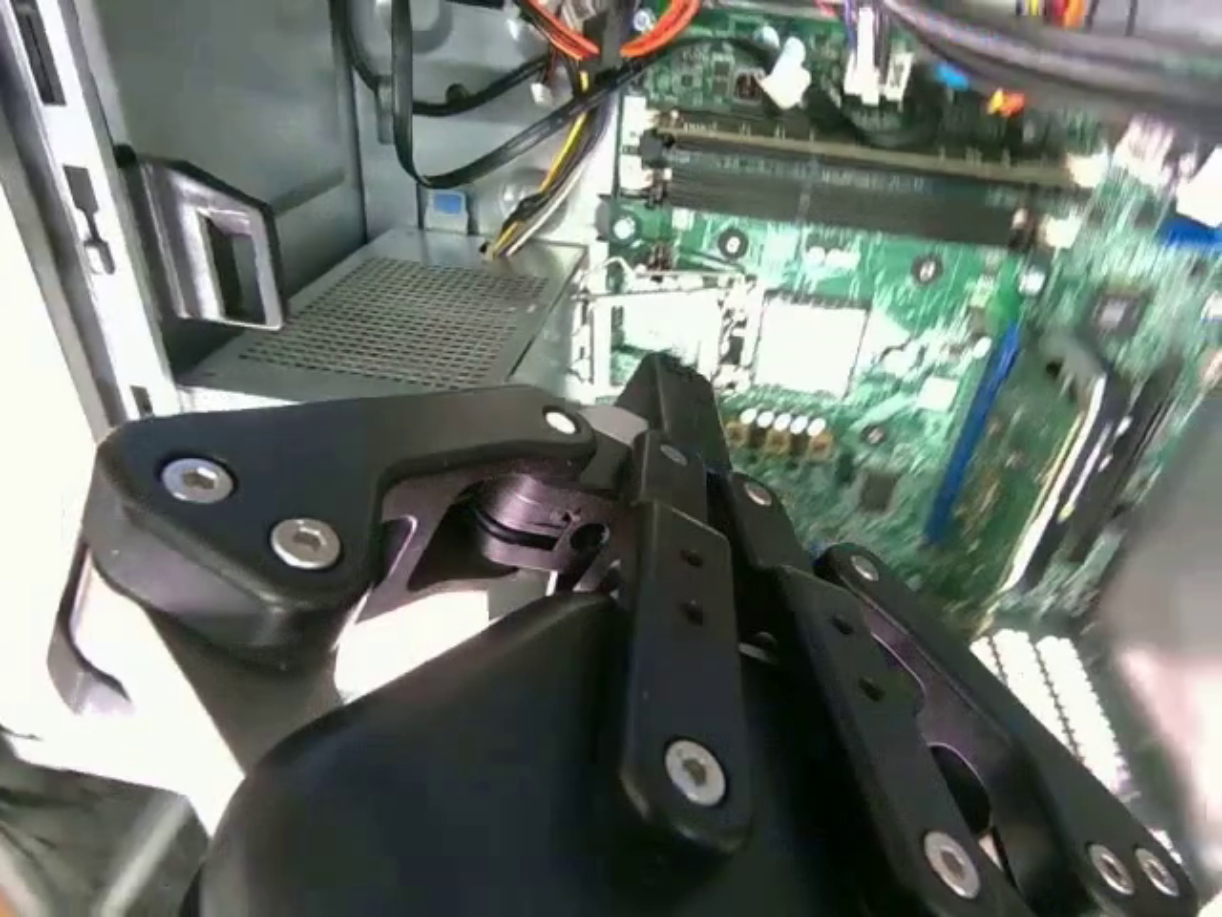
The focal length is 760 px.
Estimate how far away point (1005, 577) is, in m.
0.255
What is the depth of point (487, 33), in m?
0.252
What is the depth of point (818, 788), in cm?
7.6
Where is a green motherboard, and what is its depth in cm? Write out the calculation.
Pixel: (957, 344)
Edges: (619, 146), (1165, 455)
Apparent size = √((1165 − 619)² + (455 − 146)²) = 627 px
True size ≈ 22.8 cm
Distance = focal length × true size / apparent size = 760 × 22.8 / 627 = 27.6 cm
